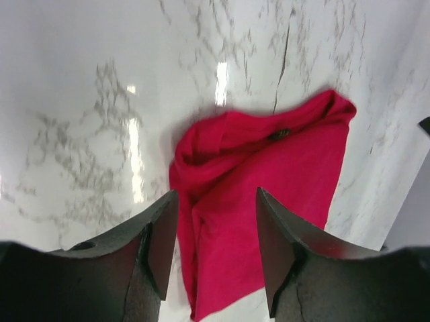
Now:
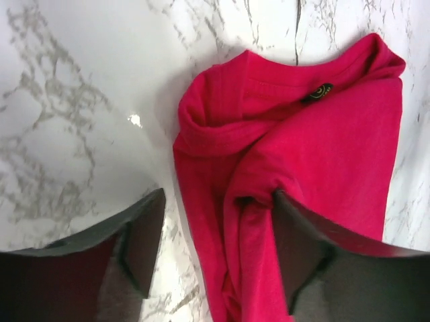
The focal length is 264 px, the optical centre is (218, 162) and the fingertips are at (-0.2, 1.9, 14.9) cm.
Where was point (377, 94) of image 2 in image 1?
[326, 136]
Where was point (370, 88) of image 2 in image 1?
[321, 132]
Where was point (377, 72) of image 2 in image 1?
[332, 117]
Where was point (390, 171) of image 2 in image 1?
[332, 189]
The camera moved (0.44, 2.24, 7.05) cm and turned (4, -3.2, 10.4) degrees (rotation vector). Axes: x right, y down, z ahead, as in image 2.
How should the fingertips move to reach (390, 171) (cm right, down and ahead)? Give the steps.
Match in image 1: (332, 189)
Lens distortion: small
With the camera's turn undone = (332, 189) rotated by (-4, 3.2, -10.4) degrees = (356, 185)
Parallax in x = 356 - 390 = -34 px
Pixels from centre = 356 - 218 = 138 px
Depth = (focal length * move right - pixels from centre * move ahead) / parallax = (264 * 0.44 - 138 * 7.05) / (-34) = (116.16 - 972.9) / (-34) = -856.74 / (-34) = 25.2 cm
Right of the camera: about 16.6 cm
Down from the camera: about 0.9 cm
Offset = (right, down, depth) - fingertips = (16.6, 0.9, 25.2) - (-0.2, 1.9, 14.9) = (16.8, -1.0, 10.3) cm
If I closed now, would that point be between the fingertips? no
